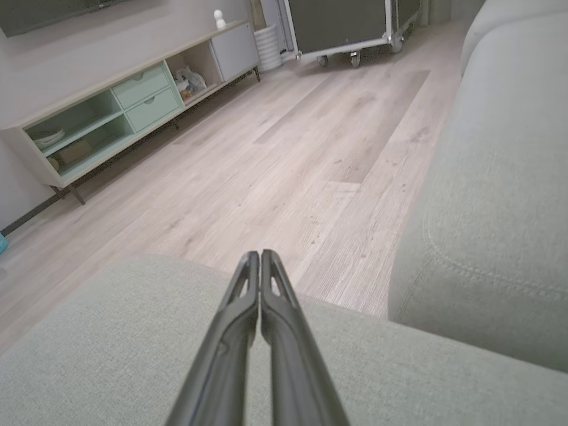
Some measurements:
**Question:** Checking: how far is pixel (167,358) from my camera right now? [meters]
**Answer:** Roughly 0.276 meters

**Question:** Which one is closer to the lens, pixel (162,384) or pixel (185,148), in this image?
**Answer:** Pixel (162,384)

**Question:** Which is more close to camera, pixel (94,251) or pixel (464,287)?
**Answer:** Pixel (464,287)

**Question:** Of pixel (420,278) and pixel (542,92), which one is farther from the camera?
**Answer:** Pixel (542,92)

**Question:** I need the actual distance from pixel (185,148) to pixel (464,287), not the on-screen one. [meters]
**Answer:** Roughly 1.819 meters

